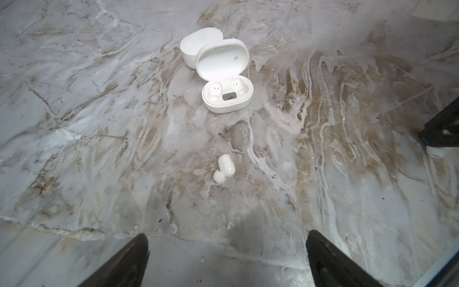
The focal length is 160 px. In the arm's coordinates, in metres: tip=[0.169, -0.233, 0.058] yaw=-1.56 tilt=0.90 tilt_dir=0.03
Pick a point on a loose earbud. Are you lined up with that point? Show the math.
Loose earbud: pixel (224, 168)
Going straight down, the gripper lands at: (226, 240)
Error right in the image ~ -0.001 m
Error up in the image ~ 0.058 m
Image right, in the arm's axes = (cos(yaw), sin(yaw)) = (cos(-1.56), sin(-1.56)) = (0.011, -1.000)
Image up, in the arm's axes = (-sin(yaw), cos(yaw)) = (1.000, 0.011)
Move = error right * image right + error up * image up = -0.001 * (0.011, -1.000) + 0.058 * (1.000, 0.011) = (0.058, 0.002) m
New position = tip + move = (0.169, -0.233) + (0.058, 0.002) = (0.227, -0.231) m
Length of the move = sqrt(0.058**2 + 0.002**2) = 0.058 m
Lined up (within 0.02 m)? 0.058 >= 0.02, so no
